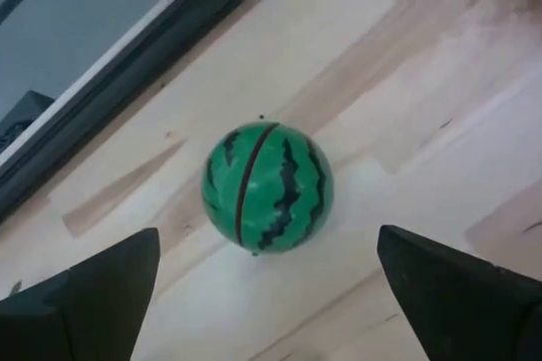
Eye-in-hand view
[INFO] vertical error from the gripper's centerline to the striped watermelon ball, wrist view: Up by 7 mm.
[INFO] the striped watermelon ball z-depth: 132 mm.
